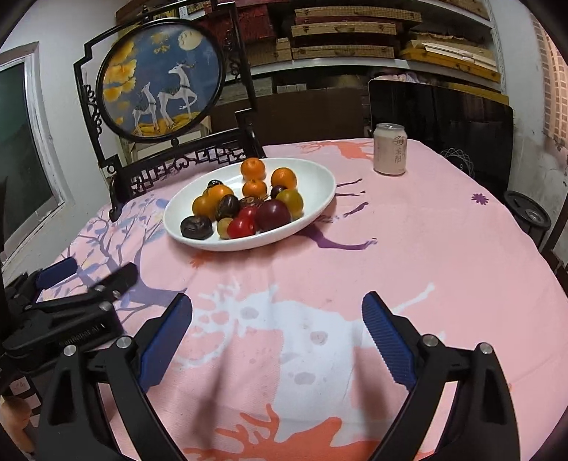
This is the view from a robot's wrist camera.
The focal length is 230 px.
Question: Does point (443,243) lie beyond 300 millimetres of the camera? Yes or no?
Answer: no

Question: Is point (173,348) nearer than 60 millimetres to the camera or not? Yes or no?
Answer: no

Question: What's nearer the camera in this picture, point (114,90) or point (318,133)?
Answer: point (114,90)

